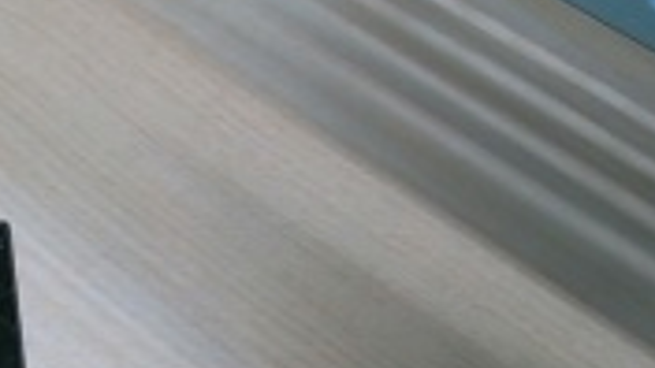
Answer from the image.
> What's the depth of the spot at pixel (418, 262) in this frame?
That's 14.8 centimeters.
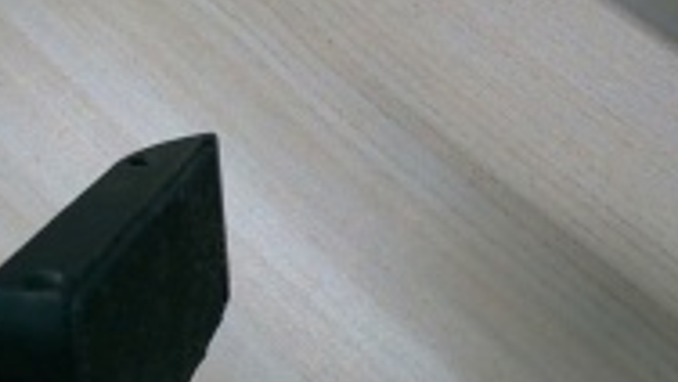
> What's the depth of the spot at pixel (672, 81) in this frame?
That's 13.5 centimeters.
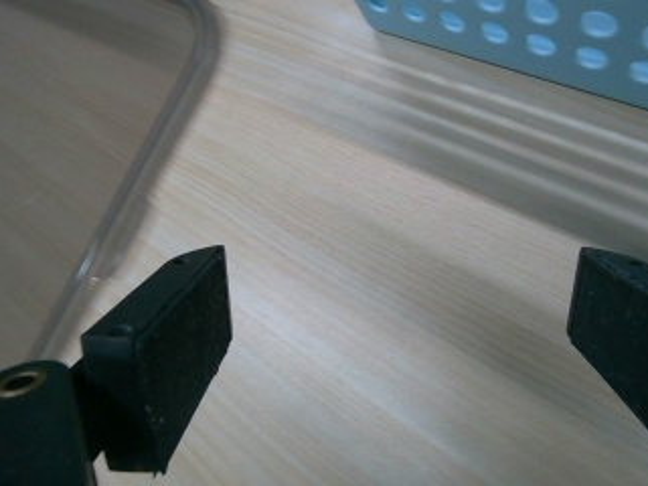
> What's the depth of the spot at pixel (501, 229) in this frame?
That's 14.3 centimeters.
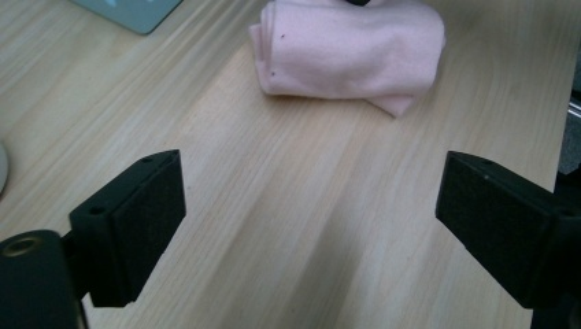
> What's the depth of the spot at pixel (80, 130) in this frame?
That's 14.3 centimeters.
